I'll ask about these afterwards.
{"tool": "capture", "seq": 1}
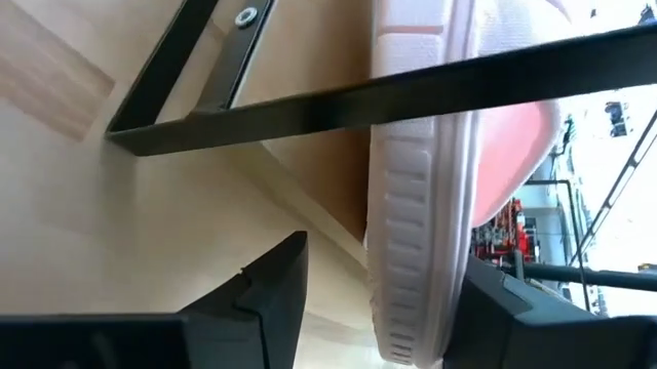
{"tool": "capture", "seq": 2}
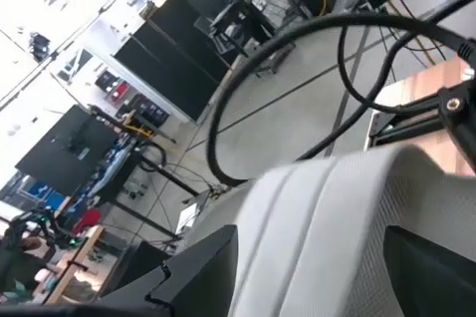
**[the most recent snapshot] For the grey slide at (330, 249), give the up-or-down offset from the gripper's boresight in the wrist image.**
Move 4 mm down.

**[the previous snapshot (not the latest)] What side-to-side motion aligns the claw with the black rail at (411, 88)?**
Looks like 4 mm right.

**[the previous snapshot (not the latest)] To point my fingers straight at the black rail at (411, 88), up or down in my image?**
I'd say up.

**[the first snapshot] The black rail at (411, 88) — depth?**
About 58 mm.

